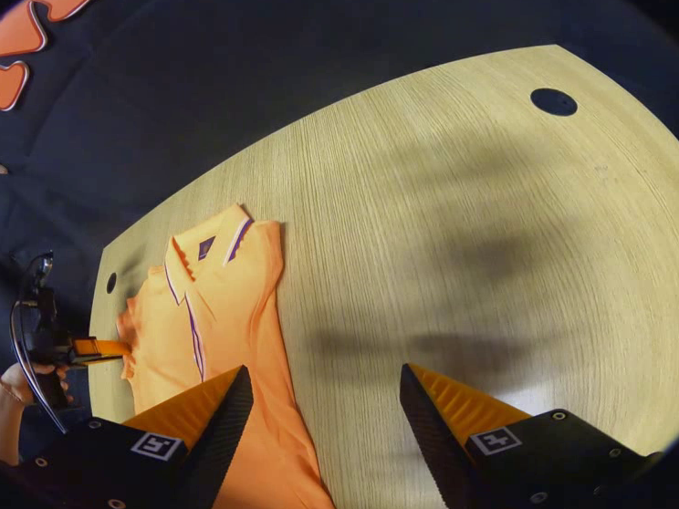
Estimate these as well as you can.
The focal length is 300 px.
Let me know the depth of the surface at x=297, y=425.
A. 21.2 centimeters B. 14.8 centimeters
A
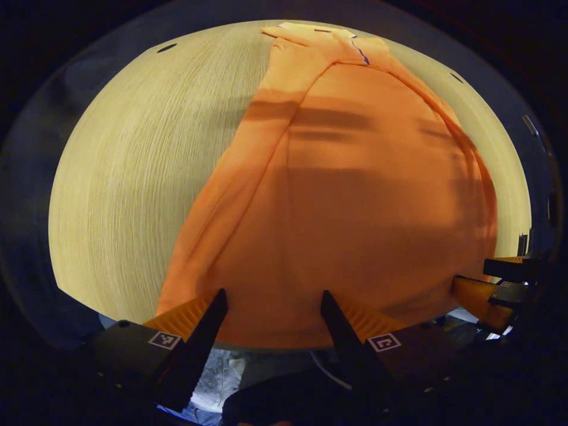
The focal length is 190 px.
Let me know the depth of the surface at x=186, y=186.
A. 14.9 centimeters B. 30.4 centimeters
A
